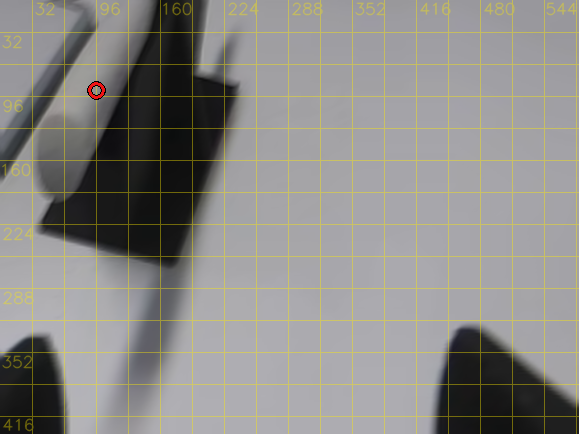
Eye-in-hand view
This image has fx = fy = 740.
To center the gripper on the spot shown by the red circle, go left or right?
Easy: left.
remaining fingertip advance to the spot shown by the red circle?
Approx. 7.1in.
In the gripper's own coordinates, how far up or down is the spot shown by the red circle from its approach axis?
Approximately 0.3in up.
